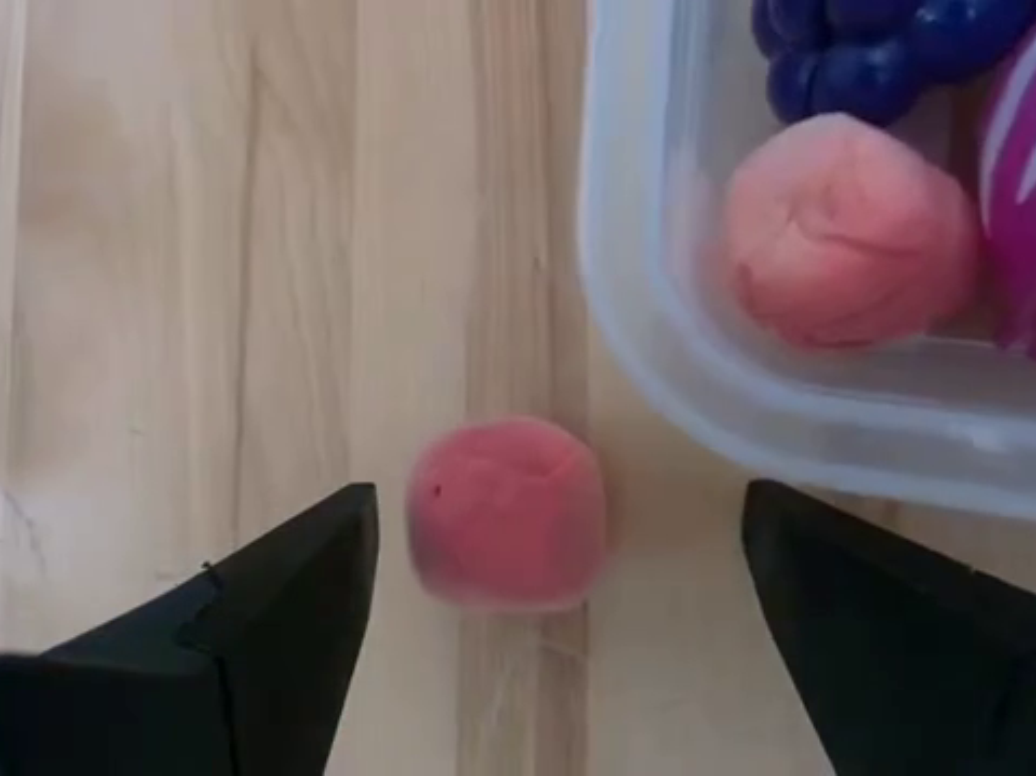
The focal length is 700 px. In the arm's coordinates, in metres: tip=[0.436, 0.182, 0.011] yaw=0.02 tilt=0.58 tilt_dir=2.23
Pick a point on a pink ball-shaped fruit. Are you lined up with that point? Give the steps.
Pink ball-shaped fruit: pixel (509, 513)
Where the gripper would land: (558, 509)
Offset right in the picture ~ -0.005 m
Offset up in the picture ~ -0.001 m
Picture right, in the arm's axes = (cos(yaw), sin(yaw)) = (cos(0.02), sin(0.02)) = (1.000, 0.020)
Picture up, in the arm's axes = (-sin(yaw), cos(yaw)) = (-0.020, 1.000)
Move = offset right * picture right + offset up * picture up = -0.005 * (1.000, 0.020) + (-0.001) * (-0.020, 1.000) = (-0.005, -0.001) m
New position = tip + move = (0.436, 0.182) + (-0.005, -0.001) = (0.431, 0.181) m
Distance to move = sqrt((-0.005)**2 + (-0.001)**2) = 0.005 m
Lined up (within 0.02 m)? 0.005 < 0.02, so yes
